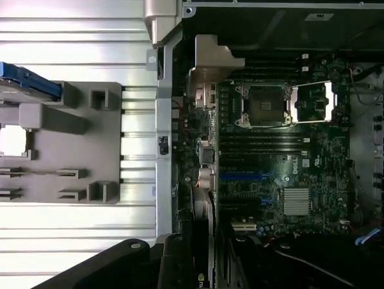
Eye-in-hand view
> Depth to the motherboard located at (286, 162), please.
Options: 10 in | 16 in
16 in
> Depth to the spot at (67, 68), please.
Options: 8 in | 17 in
17 in
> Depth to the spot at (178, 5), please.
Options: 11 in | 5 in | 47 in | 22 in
11 in
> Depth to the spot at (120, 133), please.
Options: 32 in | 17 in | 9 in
17 in
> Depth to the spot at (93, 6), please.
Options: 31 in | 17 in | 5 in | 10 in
17 in
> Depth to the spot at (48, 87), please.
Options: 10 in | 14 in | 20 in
14 in
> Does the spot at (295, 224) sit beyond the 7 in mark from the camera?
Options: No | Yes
Yes
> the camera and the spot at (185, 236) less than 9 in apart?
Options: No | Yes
Yes
